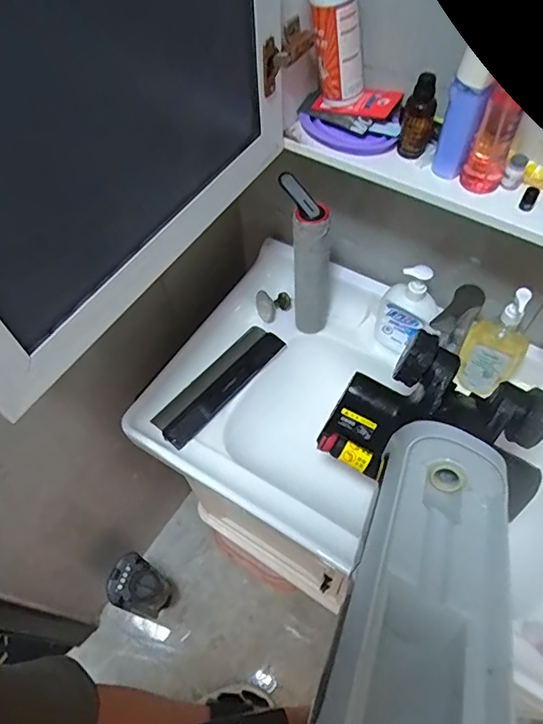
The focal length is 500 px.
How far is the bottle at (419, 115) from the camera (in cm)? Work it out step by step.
Opposite edges: (424, 72), (412, 160)
Real span across the view ≈ 10.9 cm
Apparent span = √((424 − 412)² + (160 − 72)²) = 89 px
Distance = focal length × real span ÷ apparent span = 500 × 10.9 ÷ 89 = 61.2 cm
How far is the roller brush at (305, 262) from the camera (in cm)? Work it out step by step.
Opposite edges: (291, 173), (311, 333)
Real span across the view ≈ 27.5 cm
Apparent span = √((311 − 291)² + (333 − 173)²) = 161 px
Distance = focal length × real span ÷ apparent span = 500 × 27.5 ÷ 161 = 85.4 cm
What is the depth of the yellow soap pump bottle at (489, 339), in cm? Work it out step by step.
Opposite edges: (529, 289), (467, 391)
Real span across the view ≈ 18.7 cm
Apparent span = √((529 − 467)² + (391 − 289)²) = 119 px
Distance = focal length × real span ÷ apparent span = 500 × 18.7 ÷ 119 = 78.6 cm
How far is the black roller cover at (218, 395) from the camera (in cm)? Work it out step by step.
Opposite edges: (270, 332), (164, 438)
Real span across the view ≈ 26.8 cm
Apparent span = √((270 − 164)² + (438 − 332)²) = 150 px
Distance = focal length × real span ÷ apparent span = 500 × 26.8 ÷ 150 = 89.3 cm
